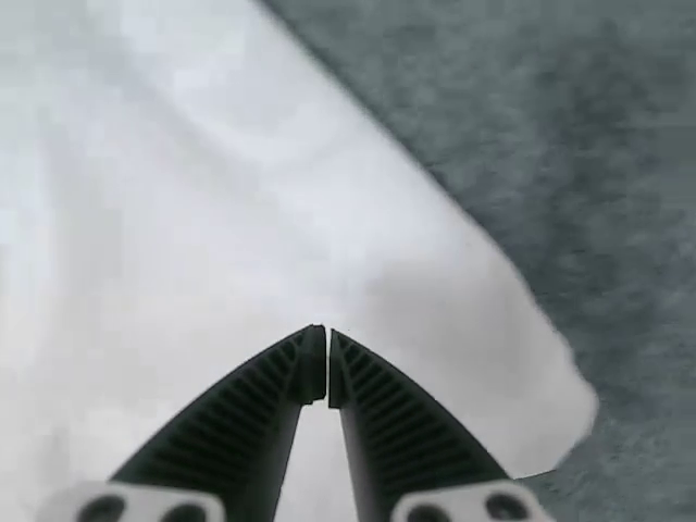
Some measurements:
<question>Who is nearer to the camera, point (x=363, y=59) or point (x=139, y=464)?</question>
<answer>point (x=139, y=464)</answer>
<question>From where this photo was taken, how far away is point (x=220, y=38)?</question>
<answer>14.3 cm</answer>
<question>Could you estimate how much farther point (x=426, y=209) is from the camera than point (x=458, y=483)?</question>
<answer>8.4 cm</answer>
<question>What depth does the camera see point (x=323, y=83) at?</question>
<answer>15.0 cm</answer>
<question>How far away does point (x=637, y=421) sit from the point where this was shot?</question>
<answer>19.9 cm</answer>
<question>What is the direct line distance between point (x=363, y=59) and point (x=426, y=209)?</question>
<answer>5.1 cm</answer>
